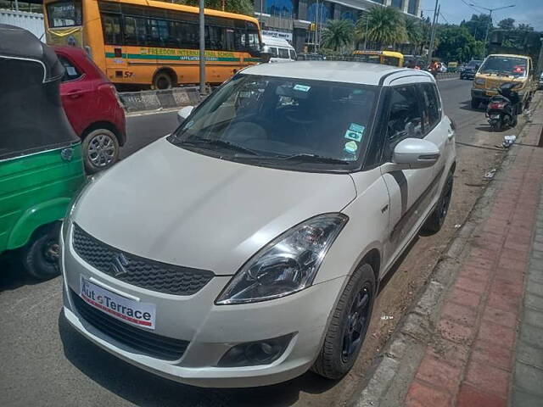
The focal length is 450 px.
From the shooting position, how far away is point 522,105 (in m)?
15.3

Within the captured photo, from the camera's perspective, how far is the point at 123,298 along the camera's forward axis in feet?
6.98

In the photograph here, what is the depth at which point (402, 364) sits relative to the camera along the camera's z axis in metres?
2.65

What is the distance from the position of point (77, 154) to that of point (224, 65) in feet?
52.3

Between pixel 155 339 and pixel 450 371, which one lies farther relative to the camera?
pixel 450 371

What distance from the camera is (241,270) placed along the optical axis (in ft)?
6.70

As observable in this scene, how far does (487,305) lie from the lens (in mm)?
3373

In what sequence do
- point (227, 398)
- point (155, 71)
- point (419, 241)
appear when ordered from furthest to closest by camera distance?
point (155, 71)
point (419, 241)
point (227, 398)

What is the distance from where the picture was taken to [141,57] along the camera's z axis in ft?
49.8

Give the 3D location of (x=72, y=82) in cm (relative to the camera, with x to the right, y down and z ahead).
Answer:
(-265, -161, 593)

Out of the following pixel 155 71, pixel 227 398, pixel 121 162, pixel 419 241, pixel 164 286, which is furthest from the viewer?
pixel 155 71

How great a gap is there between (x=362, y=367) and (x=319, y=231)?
1.11 metres

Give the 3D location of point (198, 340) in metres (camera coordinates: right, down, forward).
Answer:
(-0.33, 0.62, 2.03)

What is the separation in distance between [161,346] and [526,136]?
38.7ft

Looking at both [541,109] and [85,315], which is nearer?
[85,315]

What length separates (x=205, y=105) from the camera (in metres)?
3.67

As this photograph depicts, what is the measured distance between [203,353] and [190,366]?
0.33ft

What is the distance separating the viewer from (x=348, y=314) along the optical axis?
2.42 m

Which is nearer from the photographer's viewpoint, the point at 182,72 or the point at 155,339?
the point at 155,339

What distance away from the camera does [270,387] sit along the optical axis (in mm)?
2535

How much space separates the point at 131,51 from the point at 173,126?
18.7 feet

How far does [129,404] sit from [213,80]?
17320 mm

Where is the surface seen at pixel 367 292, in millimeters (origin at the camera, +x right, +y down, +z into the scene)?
(585, 538, 2705)
